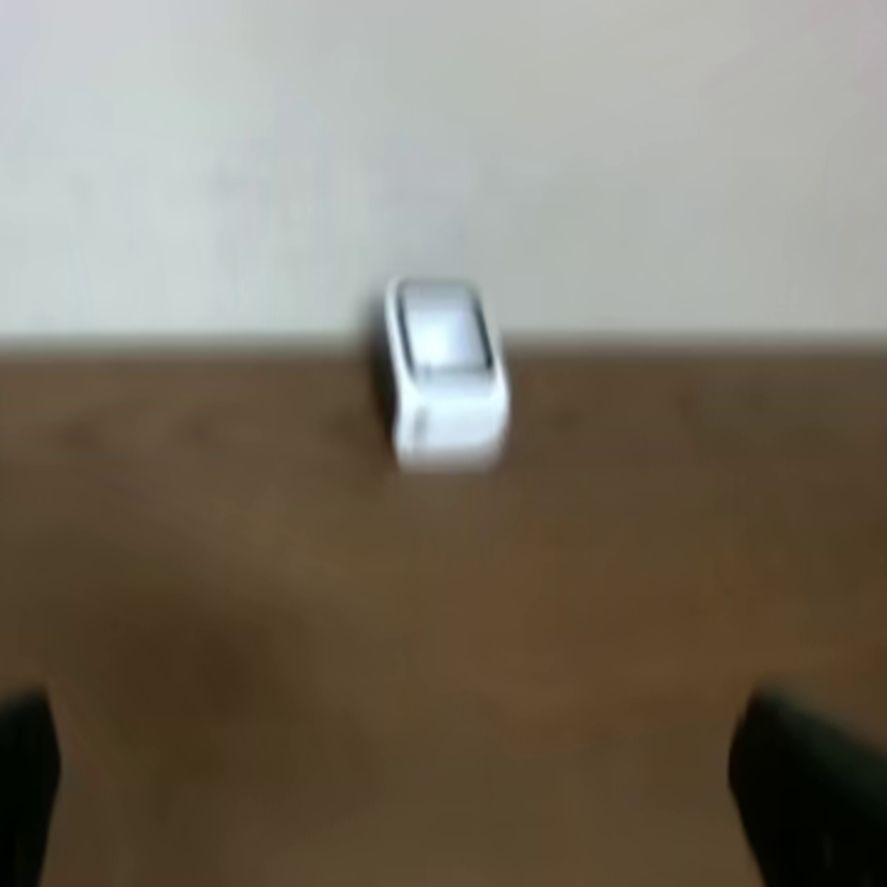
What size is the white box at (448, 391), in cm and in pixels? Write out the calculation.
Real size ~ 15.2 cm
Edges: (441, 281), (454, 468)
Apparent size = sqrt((454 - 441)**2 + (468 - 281)**2) = 187 px
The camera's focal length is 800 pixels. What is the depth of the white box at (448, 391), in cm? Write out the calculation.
Depth = focal length * real size / apparent size = 800 * 15.2 / 187 = 65.0 cm
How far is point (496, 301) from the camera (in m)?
0.707
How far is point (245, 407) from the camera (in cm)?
63.5
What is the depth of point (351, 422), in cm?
64.8
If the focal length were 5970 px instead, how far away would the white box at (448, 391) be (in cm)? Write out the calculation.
Depth = focal length * real size / apparent size = 5970 * 15.2 / 187 = 485.3 cm
